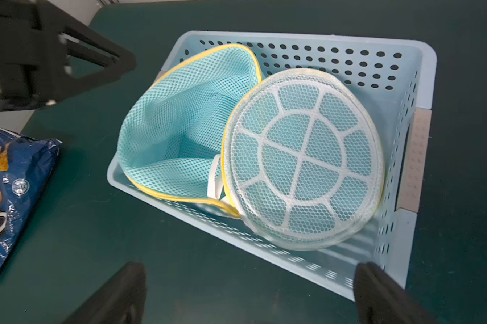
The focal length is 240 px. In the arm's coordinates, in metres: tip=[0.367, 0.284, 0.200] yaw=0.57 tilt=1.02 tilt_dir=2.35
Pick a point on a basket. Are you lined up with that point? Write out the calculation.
Basket: pixel (386, 70)
Where the gripper would land if lowered vertically: (305, 284)
Error right in the image ≈ 0.115 m
Error up in the image ≈ 0.194 m
Image right, in the arm's axes = (cos(yaw), sin(yaw)) = (cos(0.57), sin(0.57)) = (0.842, 0.540)
Image up, in the arm's axes = (-sin(yaw), cos(yaw)) = (-0.540, 0.842)
Move = error right · image right + error up · image up = 0.115 · (0.842, 0.540) + 0.194 · (-0.540, 0.842) = (-0.008, 0.225) m
Goal = tip + move = (0.367, 0.284) + (-0.008, 0.225) = (0.359, 0.509) m
Length of the move = √((-0.008)² + 0.225²) = 0.225 m
Lined up (within 0.02 m)? 0.225 ≥ 0.02, so no
